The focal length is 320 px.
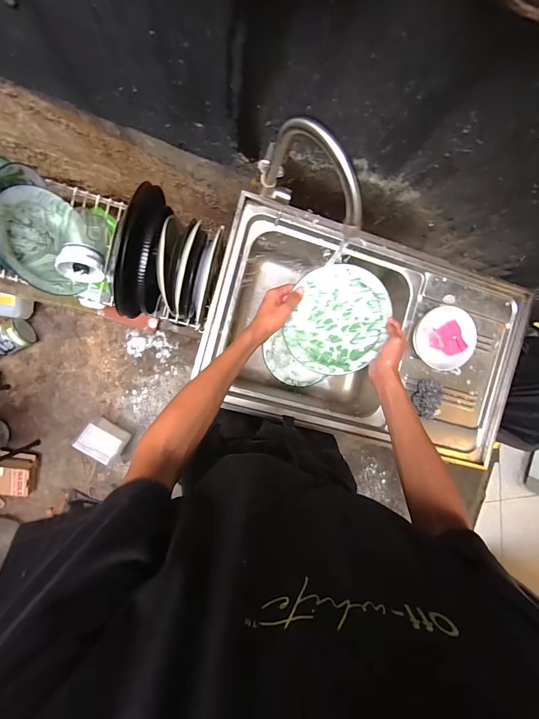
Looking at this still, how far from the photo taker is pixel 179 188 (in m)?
0.898

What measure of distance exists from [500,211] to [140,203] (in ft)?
2.208

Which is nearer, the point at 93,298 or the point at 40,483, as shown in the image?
the point at 93,298

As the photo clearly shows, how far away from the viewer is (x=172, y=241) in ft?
2.082

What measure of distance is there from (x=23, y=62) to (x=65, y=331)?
942mm

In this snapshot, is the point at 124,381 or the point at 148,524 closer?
the point at 148,524

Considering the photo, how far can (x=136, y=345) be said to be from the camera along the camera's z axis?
1.365m

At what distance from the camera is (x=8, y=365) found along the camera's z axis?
128.5 centimetres

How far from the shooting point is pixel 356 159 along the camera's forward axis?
1.906 feet

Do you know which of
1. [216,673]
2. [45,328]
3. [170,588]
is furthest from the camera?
[45,328]

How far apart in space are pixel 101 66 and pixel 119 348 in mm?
1001

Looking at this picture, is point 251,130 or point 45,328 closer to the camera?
point 251,130

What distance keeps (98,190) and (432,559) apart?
52.27 inches

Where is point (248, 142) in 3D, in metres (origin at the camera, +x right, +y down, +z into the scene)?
(-0.040, -0.421, 0.614)

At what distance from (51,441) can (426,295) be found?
147.5 centimetres

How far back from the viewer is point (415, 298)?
777 mm

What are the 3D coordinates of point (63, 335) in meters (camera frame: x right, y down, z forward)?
(-0.861, -0.098, 1.320)

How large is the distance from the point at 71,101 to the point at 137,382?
96.2 centimetres

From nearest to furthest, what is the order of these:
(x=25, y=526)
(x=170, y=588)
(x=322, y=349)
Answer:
1. (x=170, y=588)
2. (x=25, y=526)
3. (x=322, y=349)

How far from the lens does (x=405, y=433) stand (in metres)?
0.500

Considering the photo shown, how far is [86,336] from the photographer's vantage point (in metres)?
1.333

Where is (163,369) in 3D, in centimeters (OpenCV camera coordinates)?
(-46.0, 4.4, 137.7)

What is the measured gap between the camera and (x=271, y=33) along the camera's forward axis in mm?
392
